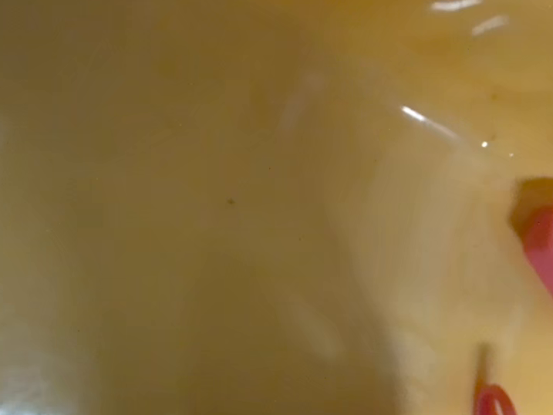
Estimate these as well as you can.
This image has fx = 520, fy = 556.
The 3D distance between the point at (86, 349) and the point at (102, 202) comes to 2 cm.
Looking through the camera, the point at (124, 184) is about 9 cm away.
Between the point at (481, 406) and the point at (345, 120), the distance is 6 cm.
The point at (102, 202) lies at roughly 9 cm from the camera.
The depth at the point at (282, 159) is 9 cm.
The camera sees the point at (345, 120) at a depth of 9 cm.
